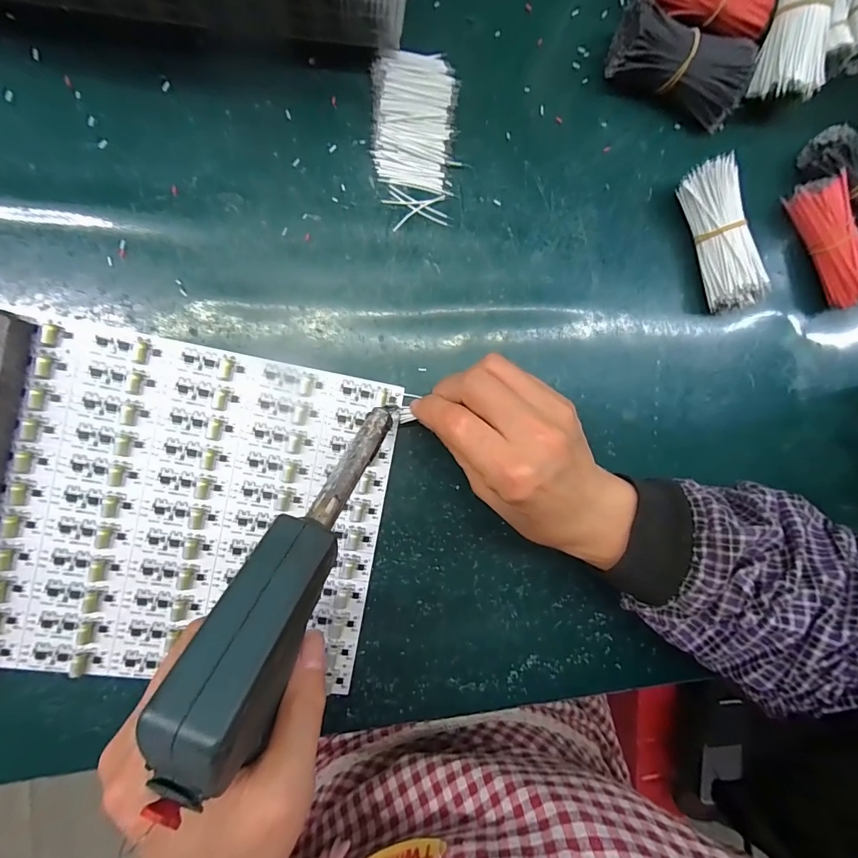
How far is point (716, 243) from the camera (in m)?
0.28
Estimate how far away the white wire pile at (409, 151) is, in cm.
26.6
